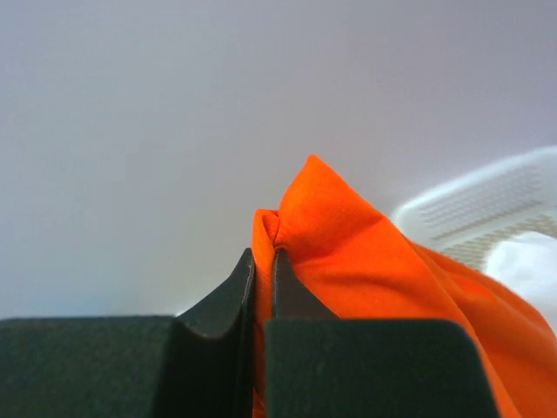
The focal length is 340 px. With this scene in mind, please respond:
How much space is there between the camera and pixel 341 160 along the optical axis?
47.3cm

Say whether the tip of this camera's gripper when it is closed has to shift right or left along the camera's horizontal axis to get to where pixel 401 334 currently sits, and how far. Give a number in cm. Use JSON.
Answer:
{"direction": "right", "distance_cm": 1.8}

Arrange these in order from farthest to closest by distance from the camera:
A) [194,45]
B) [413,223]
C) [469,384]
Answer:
[413,223] → [194,45] → [469,384]

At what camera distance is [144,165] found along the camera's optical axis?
0.455 meters

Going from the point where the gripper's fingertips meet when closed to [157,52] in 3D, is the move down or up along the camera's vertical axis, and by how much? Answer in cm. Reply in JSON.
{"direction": "up", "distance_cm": 17.9}

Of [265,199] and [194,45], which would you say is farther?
[265,199]

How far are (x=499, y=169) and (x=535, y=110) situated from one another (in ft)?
0.307

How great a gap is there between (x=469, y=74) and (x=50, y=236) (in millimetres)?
651

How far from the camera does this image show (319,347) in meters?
0.032

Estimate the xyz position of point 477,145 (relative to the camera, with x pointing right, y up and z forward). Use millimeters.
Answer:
(272, 90, 469)

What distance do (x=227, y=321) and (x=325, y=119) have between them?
37.9 cm

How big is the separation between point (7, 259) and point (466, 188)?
0.778 m

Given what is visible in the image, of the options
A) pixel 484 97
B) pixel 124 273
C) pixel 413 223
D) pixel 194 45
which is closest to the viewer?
pixel 194 45

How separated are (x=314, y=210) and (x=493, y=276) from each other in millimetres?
449

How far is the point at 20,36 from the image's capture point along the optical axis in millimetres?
321

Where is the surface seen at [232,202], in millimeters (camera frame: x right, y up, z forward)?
(-73, 13, 523)

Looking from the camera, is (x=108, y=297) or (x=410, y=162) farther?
(x=108, y=297)

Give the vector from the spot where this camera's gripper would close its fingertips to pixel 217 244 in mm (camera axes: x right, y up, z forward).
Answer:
(-106, -39, 453)

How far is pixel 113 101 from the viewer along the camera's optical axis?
381mm

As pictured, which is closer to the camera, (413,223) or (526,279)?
(526,279)

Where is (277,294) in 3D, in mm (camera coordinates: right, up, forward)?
(-1, -23, 92)

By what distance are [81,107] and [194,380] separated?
1.402 ft

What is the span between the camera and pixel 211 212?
53.8cm

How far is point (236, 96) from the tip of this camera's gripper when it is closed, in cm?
28.5

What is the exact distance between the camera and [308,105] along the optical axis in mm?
404

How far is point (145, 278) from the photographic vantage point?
674mm

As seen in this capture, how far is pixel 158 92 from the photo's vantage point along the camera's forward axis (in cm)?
37.7
